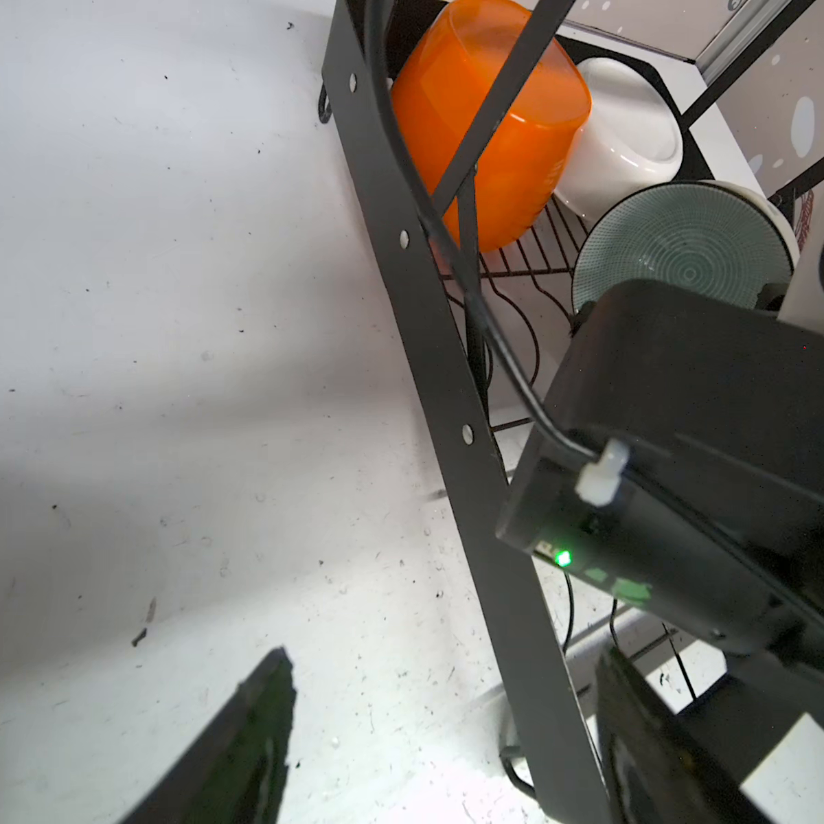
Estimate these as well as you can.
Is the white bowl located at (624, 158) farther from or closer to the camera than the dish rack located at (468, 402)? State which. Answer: farther
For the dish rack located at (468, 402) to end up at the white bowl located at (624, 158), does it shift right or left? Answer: right
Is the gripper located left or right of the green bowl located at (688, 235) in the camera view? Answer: left
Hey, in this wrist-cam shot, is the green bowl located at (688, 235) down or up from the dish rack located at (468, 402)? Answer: up
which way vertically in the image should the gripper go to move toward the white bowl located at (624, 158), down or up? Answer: up
